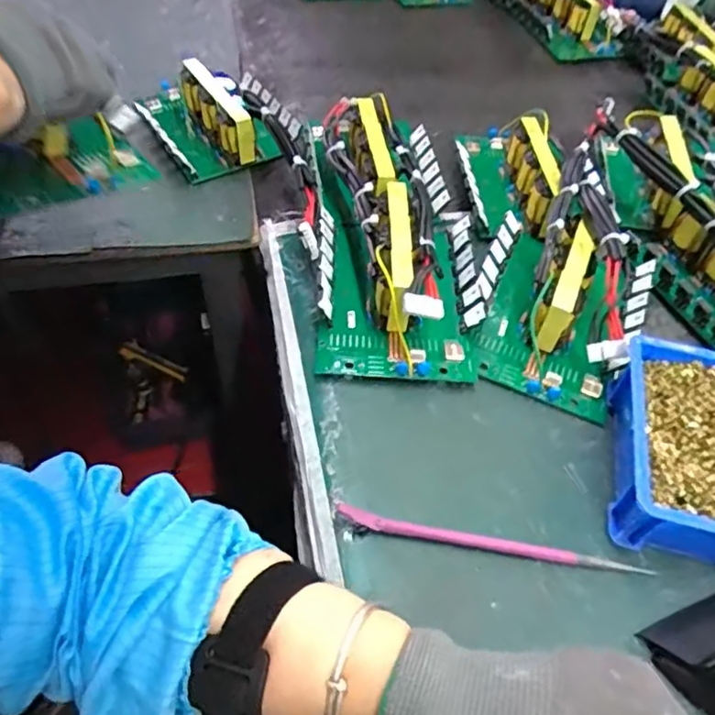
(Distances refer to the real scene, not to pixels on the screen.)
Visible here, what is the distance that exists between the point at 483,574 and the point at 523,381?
15.5 centimetres

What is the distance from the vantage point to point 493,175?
0.650 meters

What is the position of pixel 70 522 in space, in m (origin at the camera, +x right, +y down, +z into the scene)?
(-0.130, 0.074, 0.274)

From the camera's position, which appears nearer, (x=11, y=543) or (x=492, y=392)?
(x=11, y=543)

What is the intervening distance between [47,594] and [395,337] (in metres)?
0.305

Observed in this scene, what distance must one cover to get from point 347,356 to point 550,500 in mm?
180

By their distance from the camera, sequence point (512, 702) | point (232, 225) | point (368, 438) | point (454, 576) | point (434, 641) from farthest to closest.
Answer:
point (232, 225), point (368, 438), point (454, 576), point (434, 641), point (512, 702)

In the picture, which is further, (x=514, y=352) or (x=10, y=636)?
(x=514, y=352)

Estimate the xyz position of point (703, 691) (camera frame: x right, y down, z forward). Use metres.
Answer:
(0.187, 0.181, 0.328)

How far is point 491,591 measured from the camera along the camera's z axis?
383mm

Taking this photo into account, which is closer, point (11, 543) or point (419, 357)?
point (11, 543)

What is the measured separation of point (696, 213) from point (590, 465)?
0.891 feet

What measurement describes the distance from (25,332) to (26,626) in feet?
3.091

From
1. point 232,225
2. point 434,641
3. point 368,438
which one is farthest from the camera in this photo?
point 232,225

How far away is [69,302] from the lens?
1.013m

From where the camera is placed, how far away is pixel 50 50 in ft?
1.119

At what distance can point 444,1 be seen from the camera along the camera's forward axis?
3.213 ft

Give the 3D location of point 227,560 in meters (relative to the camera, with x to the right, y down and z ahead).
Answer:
(-0.060, 0.094, 0.280)

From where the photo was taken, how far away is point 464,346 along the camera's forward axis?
487mm

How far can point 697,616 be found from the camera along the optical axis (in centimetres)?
36.8

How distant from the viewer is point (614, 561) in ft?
1.271

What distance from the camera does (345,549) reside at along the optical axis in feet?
1.260

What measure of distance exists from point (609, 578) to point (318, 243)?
337 mm
